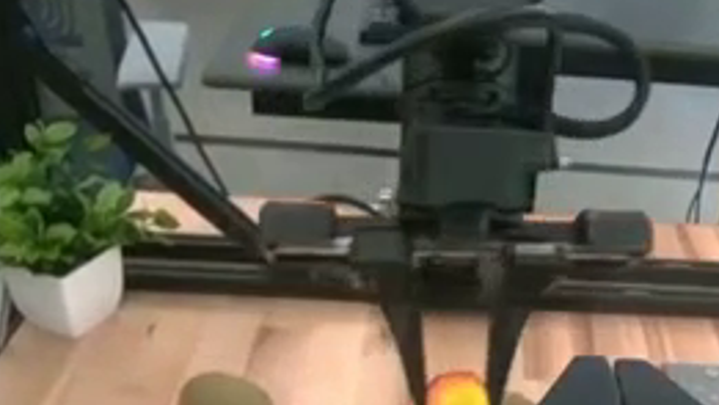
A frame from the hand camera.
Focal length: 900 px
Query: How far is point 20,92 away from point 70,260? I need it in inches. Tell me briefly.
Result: Somewhere around 5.4in.
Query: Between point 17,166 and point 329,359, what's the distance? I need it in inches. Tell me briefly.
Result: That's roughly 11.1in.
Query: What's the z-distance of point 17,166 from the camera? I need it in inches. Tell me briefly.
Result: Estimated at 29.2in.
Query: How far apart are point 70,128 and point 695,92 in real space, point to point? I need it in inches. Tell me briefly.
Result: Straight line: 134.4in.
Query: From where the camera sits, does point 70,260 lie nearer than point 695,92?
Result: Yes.
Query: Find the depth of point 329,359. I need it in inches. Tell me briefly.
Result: 30.5in from the camera.
